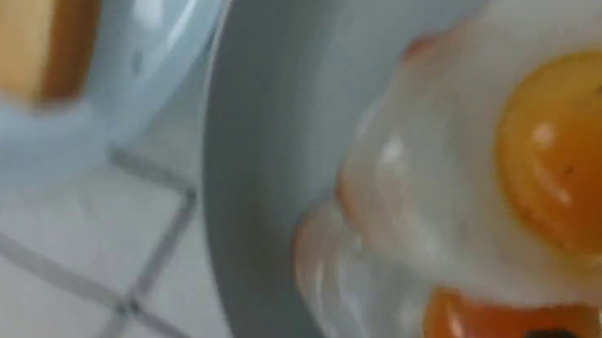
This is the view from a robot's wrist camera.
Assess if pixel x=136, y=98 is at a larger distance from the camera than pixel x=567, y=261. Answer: Yes
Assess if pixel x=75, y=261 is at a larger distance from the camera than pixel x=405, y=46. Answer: Yes
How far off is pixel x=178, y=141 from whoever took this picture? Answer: 8.0 in
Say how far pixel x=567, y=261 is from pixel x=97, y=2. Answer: 5.0 in
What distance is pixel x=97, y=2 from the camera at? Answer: 7.5 in
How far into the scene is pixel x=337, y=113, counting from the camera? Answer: 7.2 in
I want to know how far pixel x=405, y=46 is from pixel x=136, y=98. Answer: 2.9 in
